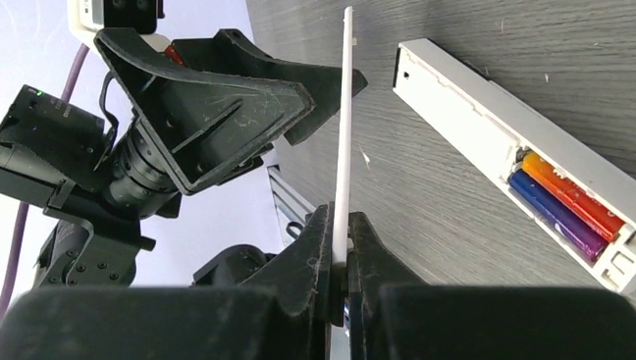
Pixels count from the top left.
<question>Work out how far pixel (155,45) is from the camera's viewpoint. Give it in centimeters. No need to be exact. Use a full sentence.</question>
<answer>Relative to the camera, pixel (155,45) sits at a depth of 29 cm.</answer>
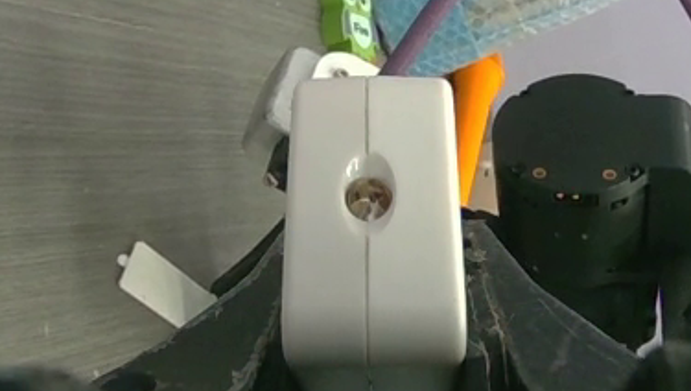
<question>Work out how far pixel (666,126) is from the camera's viewpoint. Give it in centimeters. No need to be exact. Use a full sentence.</question>
<answer>Relative to the camera, pixel (666,126) sits at a depth of 25 cm.</answer>
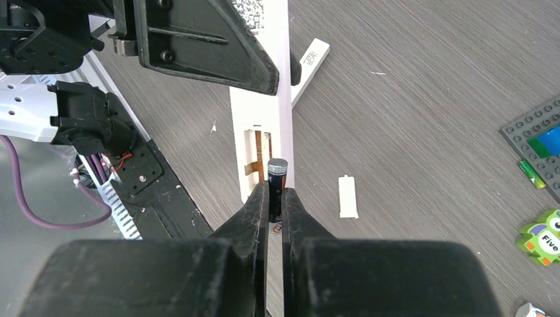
<question>Work out how far pixel (304,17) is from the camera's viewpoint. Give it in centimeters. No need to be exact. Use a full sentence.</question>
<answer>Relative to the camera, pixel (304,17) sits at a depth of 52 cm.</answer>
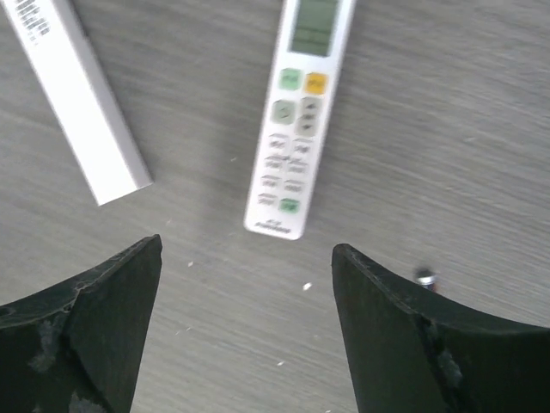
<question>Work out how far pixel (106,274) is from the camera's viewpoint. Give it in centimeters. No need to be exact. Use a full sentence.</question>
<answer>Relative to the camera, pixel (106,274) sits at a depth of 10 cm.</answer>
